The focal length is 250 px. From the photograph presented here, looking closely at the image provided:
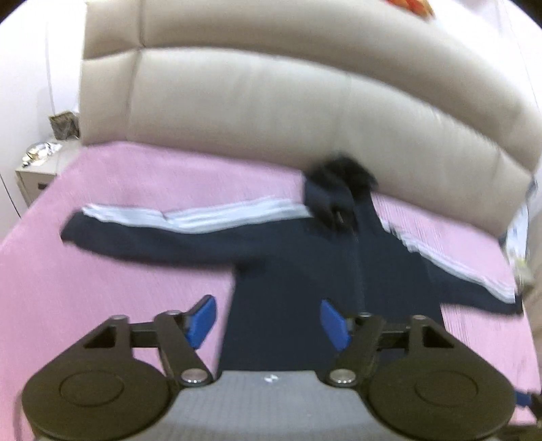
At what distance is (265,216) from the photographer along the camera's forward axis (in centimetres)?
61.9

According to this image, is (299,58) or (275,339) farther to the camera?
(299,58)

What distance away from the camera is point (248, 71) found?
2.101 feet

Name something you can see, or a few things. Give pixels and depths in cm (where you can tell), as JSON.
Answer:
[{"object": "nightstand", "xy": [36, 173]}, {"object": "hoodie", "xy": [322, 278], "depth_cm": 52.4}]

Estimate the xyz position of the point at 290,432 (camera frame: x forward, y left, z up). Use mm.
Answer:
(40, -4, -40)

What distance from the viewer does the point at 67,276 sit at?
40.7 centimetres

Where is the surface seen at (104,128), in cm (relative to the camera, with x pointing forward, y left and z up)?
(75.2, 65.6, 42.6)

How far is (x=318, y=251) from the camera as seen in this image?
1.856ft

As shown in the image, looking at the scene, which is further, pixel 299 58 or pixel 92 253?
pixel 299 58

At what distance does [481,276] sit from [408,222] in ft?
1.145

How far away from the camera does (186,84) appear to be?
0.663 meters

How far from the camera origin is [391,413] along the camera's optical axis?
42mm

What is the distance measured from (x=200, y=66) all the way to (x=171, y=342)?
0.818 m

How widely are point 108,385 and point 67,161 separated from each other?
1.018 meters

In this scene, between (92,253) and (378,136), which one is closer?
(92,253)

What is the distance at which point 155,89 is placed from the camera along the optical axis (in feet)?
2.204

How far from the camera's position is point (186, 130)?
77.3cm

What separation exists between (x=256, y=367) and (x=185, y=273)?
23.2 cm
